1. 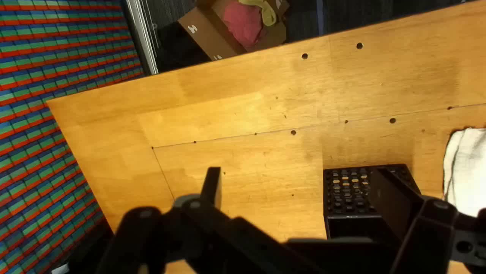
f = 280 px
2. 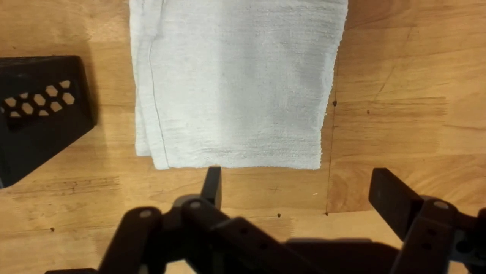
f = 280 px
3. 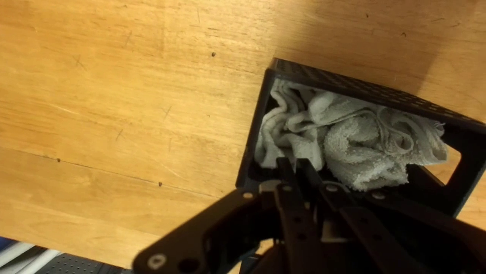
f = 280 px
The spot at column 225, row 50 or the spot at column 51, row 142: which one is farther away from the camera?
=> The spot at column 51, row 142
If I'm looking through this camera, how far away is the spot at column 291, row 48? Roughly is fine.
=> 27 cm
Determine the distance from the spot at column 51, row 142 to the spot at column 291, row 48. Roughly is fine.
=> 31 cm
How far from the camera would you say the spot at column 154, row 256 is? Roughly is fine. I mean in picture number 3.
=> 9 cm
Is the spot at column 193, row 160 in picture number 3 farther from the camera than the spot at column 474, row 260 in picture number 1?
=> Yes
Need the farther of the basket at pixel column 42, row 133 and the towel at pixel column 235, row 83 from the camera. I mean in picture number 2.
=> The towel
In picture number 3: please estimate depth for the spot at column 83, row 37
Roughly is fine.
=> 30 cm
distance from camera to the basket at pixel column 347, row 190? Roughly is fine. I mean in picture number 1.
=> 44 cm
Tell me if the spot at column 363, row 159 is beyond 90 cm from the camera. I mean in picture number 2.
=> No
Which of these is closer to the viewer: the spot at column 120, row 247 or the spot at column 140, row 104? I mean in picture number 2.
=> The spot at column 120, row 247
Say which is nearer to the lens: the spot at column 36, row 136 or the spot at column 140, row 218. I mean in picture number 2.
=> The spot at column 140, row 218
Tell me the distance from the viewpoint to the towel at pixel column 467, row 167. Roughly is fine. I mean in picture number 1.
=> 43 cm
